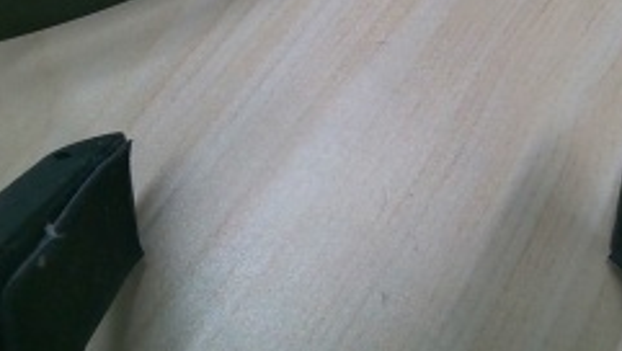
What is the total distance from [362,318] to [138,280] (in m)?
0.040

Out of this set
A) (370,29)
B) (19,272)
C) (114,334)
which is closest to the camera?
(19,272)

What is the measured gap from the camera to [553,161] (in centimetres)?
11.1

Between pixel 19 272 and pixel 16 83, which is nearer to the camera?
pixel 19 272

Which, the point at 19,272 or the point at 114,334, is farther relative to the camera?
the point at 114,334

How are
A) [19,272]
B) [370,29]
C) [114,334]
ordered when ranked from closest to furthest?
[19,272], [114,334], [370,29]

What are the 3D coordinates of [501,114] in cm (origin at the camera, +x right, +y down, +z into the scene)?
(4.0, -1.3, 11.5)

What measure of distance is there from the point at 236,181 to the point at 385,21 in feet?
0.163

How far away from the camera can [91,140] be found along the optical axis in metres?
0.084

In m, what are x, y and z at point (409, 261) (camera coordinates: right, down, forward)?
(0.018, 0.016, 0.104)

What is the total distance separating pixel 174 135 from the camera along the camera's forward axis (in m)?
0.113

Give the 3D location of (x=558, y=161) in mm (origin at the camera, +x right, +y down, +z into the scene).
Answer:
(50, -3, 111)

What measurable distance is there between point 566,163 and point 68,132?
100 mm

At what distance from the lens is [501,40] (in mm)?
122

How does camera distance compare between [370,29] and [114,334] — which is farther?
[370,29]

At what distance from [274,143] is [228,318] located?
34 millimetres

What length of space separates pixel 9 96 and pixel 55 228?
0.062 m

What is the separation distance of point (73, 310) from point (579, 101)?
0.336 ft

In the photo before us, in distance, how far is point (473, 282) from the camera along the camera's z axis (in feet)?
0.336

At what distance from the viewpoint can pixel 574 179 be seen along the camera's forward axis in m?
0.110

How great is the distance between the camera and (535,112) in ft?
0.378

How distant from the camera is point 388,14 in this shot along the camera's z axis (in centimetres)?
12.4

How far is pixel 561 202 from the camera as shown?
10.8cm
